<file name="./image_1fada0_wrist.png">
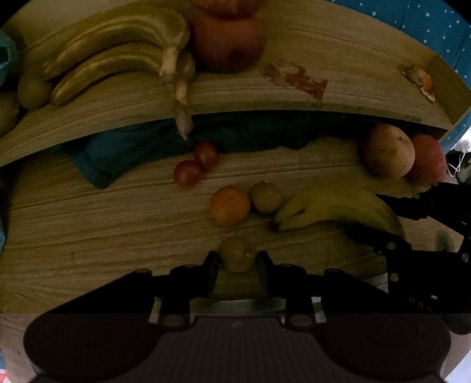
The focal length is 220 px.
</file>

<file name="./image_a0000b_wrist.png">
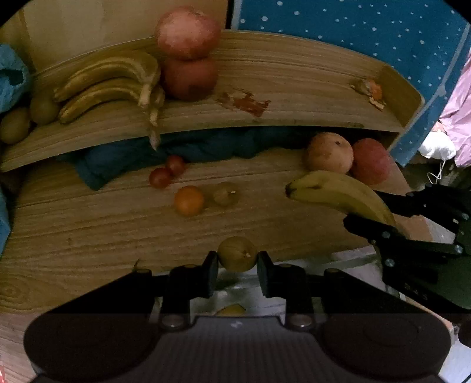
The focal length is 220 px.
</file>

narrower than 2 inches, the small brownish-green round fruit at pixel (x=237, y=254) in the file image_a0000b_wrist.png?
Yes.
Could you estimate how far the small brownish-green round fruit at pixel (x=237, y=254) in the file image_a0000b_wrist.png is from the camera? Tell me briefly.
Roughly 5.8 inches from the viewpoint.
